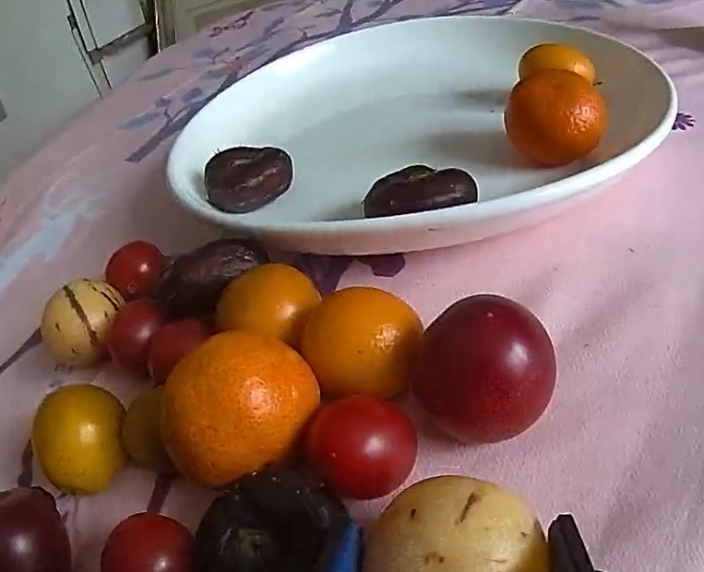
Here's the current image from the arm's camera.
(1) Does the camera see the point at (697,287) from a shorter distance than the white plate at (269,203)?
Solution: yes
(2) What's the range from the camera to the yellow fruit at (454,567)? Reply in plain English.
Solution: The yellow fruit at (454,567) sits 9.8 centimetres from the camera.
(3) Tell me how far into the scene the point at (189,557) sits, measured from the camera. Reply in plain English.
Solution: The point at (189,557) is at a depth of 13.4 centimetres.
